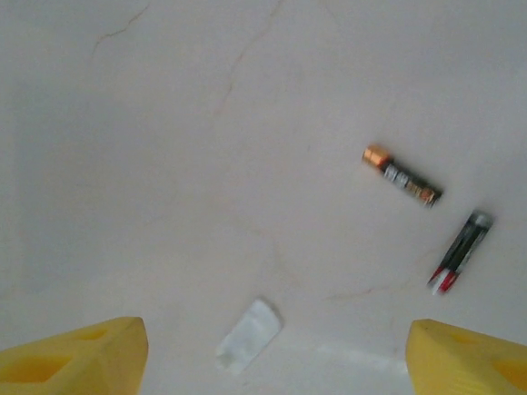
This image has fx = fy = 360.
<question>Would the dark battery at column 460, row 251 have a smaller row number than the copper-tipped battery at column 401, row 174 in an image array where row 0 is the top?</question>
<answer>No</answer>
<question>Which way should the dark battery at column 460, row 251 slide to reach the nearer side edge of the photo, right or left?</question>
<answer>Right</answer>
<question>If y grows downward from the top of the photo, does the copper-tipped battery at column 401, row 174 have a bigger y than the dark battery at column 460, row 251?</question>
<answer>No</answer>
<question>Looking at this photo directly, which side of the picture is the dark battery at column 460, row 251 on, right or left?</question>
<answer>Right</answer>
